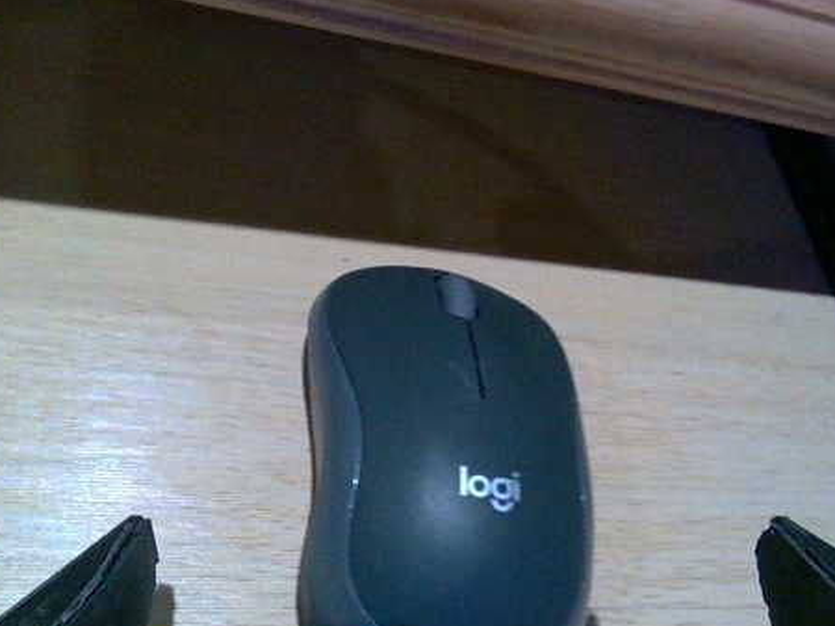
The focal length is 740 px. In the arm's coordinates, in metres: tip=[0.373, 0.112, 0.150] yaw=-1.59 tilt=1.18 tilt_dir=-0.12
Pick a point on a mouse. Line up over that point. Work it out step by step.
Mouse: pixel (448, 485)
Going straight down, the gripper lands at: (413, 591)
Error right in the image: about 0.005 m
Error up in the image: about 0.017 m
Image right, in the arm's axes = (cos(yaw), sin(yaw)) = (cos(-1.59), sin(-1.59)) = (-0.019, -1.000)
Image up, in the arm's axes = (-sin(yaw), cos(yaw)) = (1.000, -0.019)
Move = error right * image right + error up * image up = 0.005 * (-0.019, -1.000) + 0.017 * (1.000, -0.019) = (0.017, -0.005) m
Goal = tip + move = (0.373, 0.112) + (0.017, -0.005) = (0.390, 0.107) m
Length of the move = sqrt(0.017^2 + (-0.005)^2) = 0.018 m
Lined up already (within 0.02 m)? 0.018 < 0.02, so yes
